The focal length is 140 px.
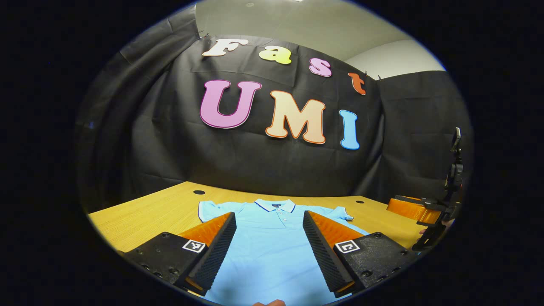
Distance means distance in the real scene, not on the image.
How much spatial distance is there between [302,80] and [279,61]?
0.681 feet

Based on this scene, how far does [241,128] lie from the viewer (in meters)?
0.650

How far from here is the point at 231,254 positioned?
18.2 centimetres

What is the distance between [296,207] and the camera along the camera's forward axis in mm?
510

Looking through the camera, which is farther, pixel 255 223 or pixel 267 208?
pixel 267 208

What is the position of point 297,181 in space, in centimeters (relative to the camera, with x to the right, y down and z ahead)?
(13.1, 14.5, 69.2)

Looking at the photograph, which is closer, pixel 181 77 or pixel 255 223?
pixel 255 223

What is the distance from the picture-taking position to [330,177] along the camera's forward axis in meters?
0.714

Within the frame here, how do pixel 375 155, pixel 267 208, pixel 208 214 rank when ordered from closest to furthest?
pixel 208 214, pixel 267 208, pixel 375 155

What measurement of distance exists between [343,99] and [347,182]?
1.935 ft

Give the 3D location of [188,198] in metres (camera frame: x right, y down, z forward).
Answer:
(-0.303, 0.171, 0.407)

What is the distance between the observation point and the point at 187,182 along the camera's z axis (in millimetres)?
597

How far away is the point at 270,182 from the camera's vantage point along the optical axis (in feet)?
2.225

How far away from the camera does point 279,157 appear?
676 mm

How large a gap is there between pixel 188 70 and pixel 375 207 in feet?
4.565

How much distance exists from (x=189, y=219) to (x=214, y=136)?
0.478m

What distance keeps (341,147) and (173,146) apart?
0.932 meters

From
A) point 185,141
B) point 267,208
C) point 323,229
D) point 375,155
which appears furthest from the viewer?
point 375,155

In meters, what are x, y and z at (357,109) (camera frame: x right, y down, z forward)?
(0.569, -0.358, 0.725)

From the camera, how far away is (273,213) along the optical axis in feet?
1.425

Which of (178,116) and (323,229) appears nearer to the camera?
(323,229)

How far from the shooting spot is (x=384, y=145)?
0.714 metres

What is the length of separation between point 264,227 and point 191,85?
849mm
